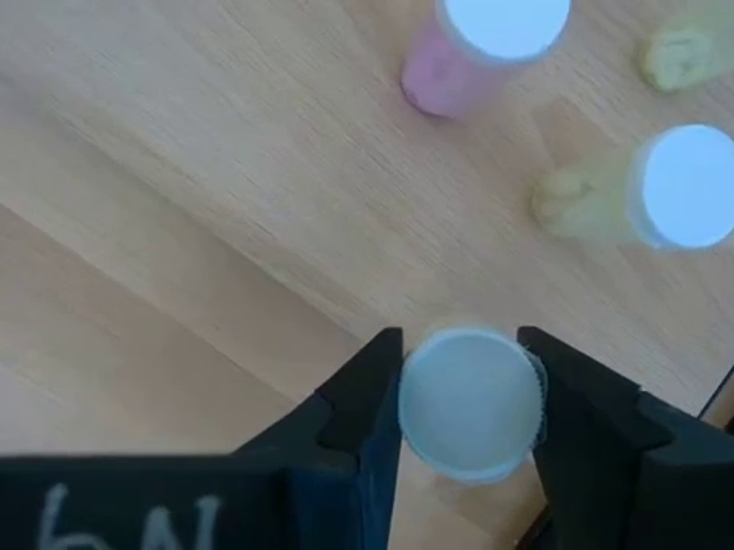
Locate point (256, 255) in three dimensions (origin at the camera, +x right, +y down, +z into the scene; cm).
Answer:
(-3.3, -0.6, 15.4)

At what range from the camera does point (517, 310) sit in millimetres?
163

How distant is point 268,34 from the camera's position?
0.15 metres

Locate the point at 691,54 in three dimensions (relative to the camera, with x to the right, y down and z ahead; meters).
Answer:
(0.098, -0.067, 0.141)

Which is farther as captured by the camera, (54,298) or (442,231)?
(54,298)

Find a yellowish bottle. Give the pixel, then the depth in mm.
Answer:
(653, 190), 100 mm

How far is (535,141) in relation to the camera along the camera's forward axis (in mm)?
158

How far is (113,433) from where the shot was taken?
19.9 centimetres

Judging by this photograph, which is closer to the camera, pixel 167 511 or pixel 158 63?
pixel 167 511

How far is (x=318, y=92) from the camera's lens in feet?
0.49

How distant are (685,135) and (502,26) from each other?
46 millimetres

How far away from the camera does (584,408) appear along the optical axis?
0.233 feet

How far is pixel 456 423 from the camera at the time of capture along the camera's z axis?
3.48 inches

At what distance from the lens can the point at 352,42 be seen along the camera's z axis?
15.0 cm

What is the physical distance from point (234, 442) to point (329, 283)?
9.1 cm

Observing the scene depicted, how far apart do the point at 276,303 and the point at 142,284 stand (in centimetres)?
5.0

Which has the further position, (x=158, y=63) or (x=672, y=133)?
(x=158, y=63)

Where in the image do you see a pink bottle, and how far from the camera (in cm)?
(474, 45), 9.4 cm

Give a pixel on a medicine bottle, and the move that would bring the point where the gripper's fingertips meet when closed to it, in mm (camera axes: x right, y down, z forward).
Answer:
[470, 401], offset (-1, 5, -19)

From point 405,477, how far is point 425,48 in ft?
0.56
